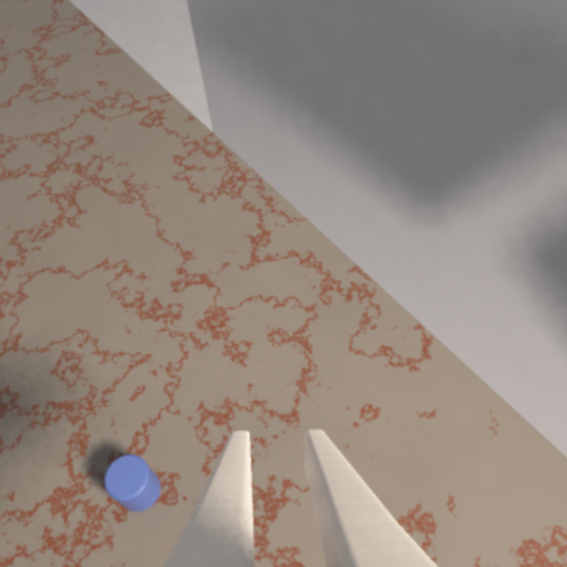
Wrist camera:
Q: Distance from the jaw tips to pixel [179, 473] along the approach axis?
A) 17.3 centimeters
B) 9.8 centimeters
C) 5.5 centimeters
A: A
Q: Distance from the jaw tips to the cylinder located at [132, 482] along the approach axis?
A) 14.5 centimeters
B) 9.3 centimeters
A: A
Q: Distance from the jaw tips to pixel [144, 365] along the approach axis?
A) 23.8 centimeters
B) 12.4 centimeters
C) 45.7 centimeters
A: A
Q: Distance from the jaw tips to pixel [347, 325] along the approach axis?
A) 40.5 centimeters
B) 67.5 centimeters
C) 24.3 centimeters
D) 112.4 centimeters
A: C
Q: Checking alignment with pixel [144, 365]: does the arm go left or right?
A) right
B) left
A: B
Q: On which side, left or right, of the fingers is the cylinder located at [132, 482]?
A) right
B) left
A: B
